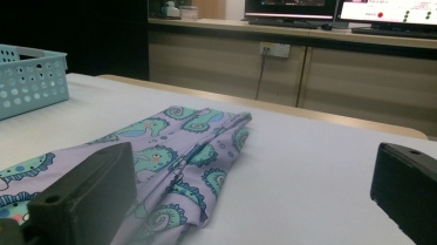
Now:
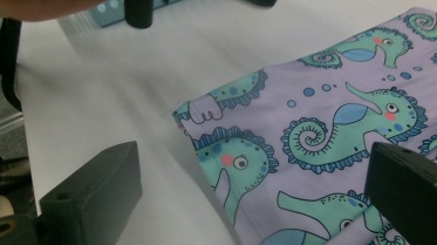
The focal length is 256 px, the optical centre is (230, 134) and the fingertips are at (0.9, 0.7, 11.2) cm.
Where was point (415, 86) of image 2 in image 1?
[170, 142]
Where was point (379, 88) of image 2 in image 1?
[147, 147]
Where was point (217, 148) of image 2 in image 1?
[4, 212]
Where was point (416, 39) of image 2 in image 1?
[171, 120]
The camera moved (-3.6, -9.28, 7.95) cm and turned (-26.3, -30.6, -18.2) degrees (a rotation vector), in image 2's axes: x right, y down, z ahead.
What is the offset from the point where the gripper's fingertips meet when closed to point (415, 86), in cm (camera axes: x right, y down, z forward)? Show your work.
Match in image 1: (170, 142)
Lens distortion: small
Without the rotation = (170, 142) rotated by (26.3, 30.6, 18.2) degrees = (334, 17)
Shift in x = 334 − 415 = -81 px
Pixels from centre = 334 − 230 = 104 px
Depth = (focal length × move right − pixels from centre × move ahead) / shift = (256 × (-3.6) − 104 × 7.95) / (-81) = (-921.6 − 826.8) / (-81) = -1748.4 / (-81) = 21.6 cm
Right of the camera ≈ 15.8 cm
Down from the camera ≈ -4.1 cm
From the fingertips = (right, down, depth) − fingertips = (15.8, -4.1, 21.6) − (0.9, 0.7, 11.2) = (14.9, -4.8, 10.4) cm
Between the fingers? no
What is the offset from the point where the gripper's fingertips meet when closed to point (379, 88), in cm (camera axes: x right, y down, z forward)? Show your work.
Match in image 1: (147, 147)
Lens distortion: small
Without the rotation = (147, 147) rotated by (26.3, 30.6, 18.2) degrees = (307, 17)
Shift in x = 307 − 379 = -72 px
Pixels from centre = 307 − 230 = 77 px
Depth = (focal length × move right − pixels from centre × move ahead) / shift = (256 × (-3.6) − 77 × 7.95) / (-72) = (-921.6 − 612.15) / (-72) = -1533.75 / (-72) = 21.3 cm
Right of the camera = (x − centre x) × depth / focal length = (379 − 230) × 21.3 / 256 = 12.4 cm
Down from the camera = (y − centre y) × depth / focal length = (88 − 134) × 21.3 / 256 = -3.8 cm
From the fingertips = (right, down, depth) − fingertips = (12.4, -3.8, 21.3) − (0.9, 0.7, 11.2) = (11.5, -4.5, 10.1) cm
Between the fingers? no
